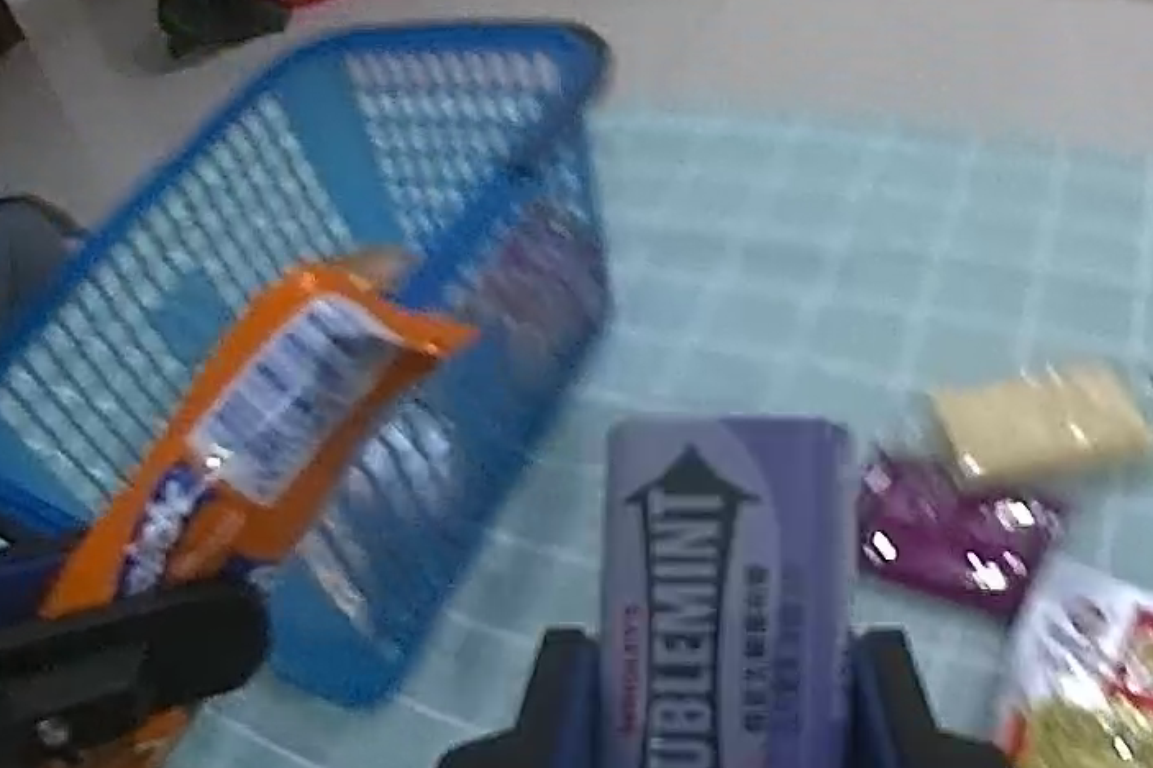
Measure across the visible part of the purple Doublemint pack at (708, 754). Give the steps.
True size ≈ 2.6 cm
Edge pixels: (601, 752), (847, 757)
Size in the image = sqrt((847 - 601)^2 + (757 - 752)^2) = 246 px
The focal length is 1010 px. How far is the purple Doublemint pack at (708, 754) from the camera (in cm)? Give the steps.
Depth = focal length * true size / size in the image = 1010 * 2.6 / 246 = 10.7 cm
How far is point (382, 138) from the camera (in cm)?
43.4
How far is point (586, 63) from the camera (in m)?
0.346
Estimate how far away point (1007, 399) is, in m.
0.354
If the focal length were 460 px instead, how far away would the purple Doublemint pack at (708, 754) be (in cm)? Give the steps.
Depth = focal length * true size / size in the image = 460 * 2.6 / 246 = 4.9 cm
